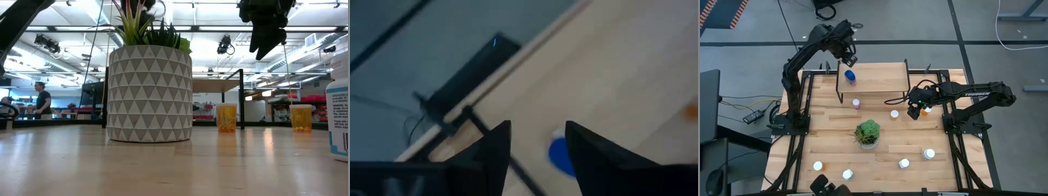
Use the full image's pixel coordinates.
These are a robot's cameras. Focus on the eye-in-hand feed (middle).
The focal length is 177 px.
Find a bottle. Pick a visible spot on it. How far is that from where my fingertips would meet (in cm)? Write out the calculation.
Where the fingertips would meet: pixel (541, 130), depth ≈ 11.0 cm
Bottle: pixel (559, 155), depth ≈ 23.9 cm
Ahead = object depth - fingertip depth = 23.9 - 11.0 = 12.9 cm
Right of the fingertips ≈ 3.7 cm
Down from the fingertips ≈ 5.7 cm
Straight-line distance = √(ahead² + right² + down²) = √(12.9² + 3.7² + 5.7²) = 14.6 cm
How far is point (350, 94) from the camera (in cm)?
125.0
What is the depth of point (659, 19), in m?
0.25
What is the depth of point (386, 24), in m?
1.29
